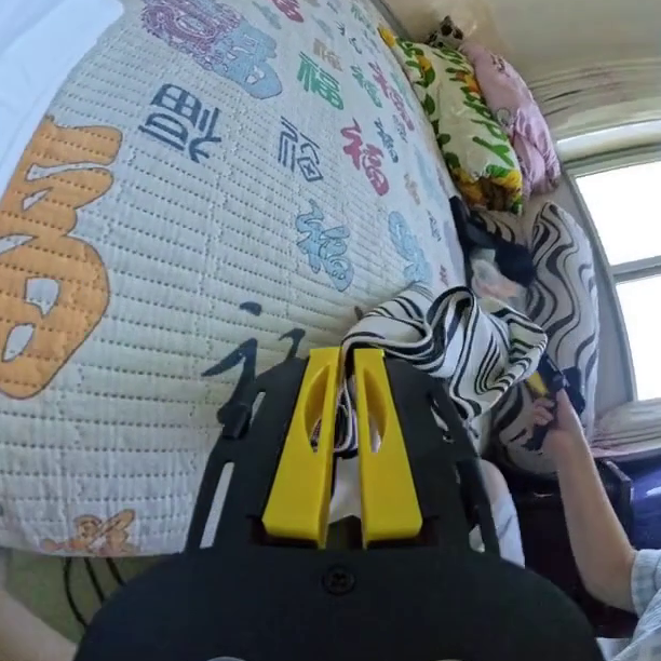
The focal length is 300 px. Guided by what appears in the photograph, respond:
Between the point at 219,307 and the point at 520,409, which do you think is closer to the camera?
the point at 219,307

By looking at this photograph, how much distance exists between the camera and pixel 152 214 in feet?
0.521

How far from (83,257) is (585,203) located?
1837 millimetres

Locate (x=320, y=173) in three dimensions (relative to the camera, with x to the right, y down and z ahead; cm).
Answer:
(-1.2, -16.4, 29.6)

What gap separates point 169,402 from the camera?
0.151 m

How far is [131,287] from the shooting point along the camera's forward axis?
0.145m

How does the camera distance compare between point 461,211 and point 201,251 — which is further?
point 461,211

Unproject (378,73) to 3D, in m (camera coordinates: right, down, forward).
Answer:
(0.109, -0.636, 0.591)

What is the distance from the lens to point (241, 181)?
0.214 metres

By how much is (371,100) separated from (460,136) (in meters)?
0.663

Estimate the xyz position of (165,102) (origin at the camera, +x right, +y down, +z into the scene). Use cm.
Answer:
(-12.3, -16.8, 16.9)

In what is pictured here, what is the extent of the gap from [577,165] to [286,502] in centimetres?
213.9

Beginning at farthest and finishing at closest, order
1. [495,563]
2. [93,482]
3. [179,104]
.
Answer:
1. [179,104]
2. [93,482]
3. [495,563]

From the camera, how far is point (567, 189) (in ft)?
3.699

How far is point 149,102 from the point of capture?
6.27 inches

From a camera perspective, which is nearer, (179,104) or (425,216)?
(179,104)

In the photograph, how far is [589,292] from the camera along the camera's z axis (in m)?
0.743

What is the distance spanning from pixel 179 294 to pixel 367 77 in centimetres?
63.2

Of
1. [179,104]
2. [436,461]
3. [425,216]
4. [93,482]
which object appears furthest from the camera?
[425,216]

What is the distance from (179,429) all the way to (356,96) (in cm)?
53.5

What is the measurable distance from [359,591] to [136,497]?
0.467 feet

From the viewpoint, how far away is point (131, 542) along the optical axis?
118 mm

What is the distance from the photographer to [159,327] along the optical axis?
0.155 m
